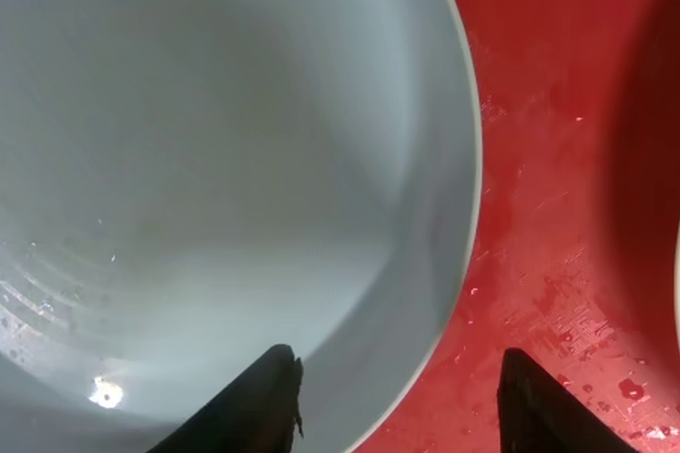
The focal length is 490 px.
I need the distance between the fingertips and the white plate at [198, 183].
(A) 0.109 m
(B) 0.073 m
(C) 0.049 m
Answer: B
